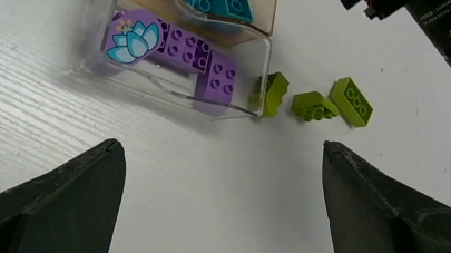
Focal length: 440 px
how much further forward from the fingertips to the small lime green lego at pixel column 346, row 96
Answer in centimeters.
28 centimeters along the approach axis.
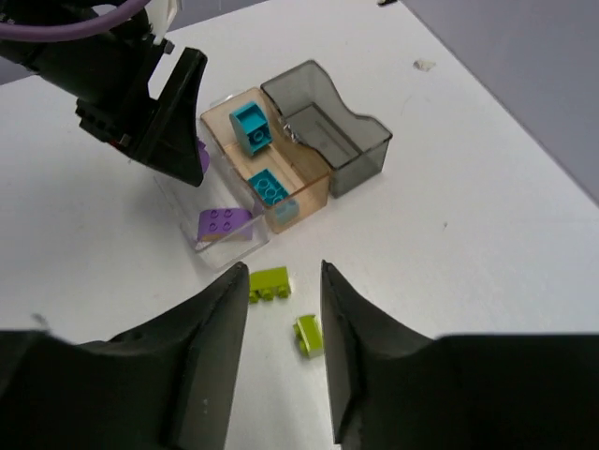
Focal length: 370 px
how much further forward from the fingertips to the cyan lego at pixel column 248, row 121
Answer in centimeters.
29 centimeters along the approach axis.
